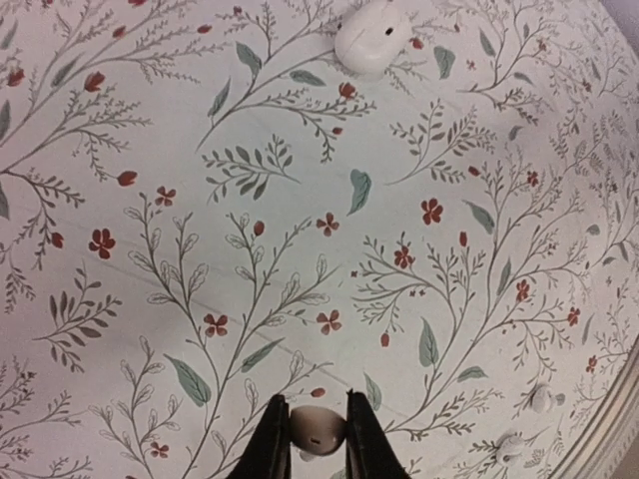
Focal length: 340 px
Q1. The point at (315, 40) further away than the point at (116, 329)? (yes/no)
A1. Yes.

